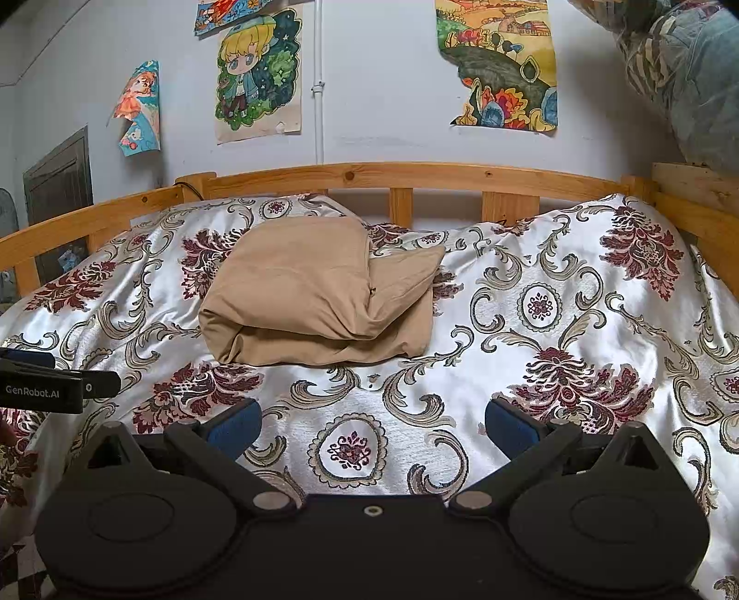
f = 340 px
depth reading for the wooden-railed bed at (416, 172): 64.9 centimeters
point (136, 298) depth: 42.5 centimeters
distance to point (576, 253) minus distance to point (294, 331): 8.4 centimeters
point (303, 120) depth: 72.4 centimeters
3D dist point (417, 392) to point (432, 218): 46.4 centimeters
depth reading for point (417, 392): 31.4 centimeters
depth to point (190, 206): 63.5 centimeters
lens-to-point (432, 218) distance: 69.3 centimeters
